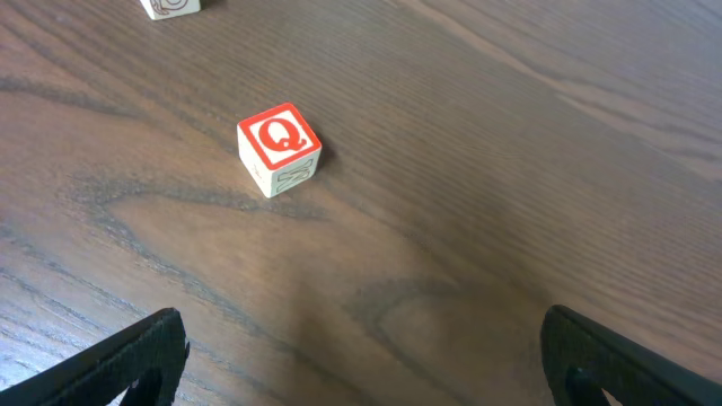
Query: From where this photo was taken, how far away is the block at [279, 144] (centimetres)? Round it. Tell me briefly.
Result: From where the picture was taken, the block at [279, 144] is about 17 cm away.
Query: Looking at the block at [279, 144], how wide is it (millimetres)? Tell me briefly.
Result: The breadth of the block at [279, 144] is about 37 mm.
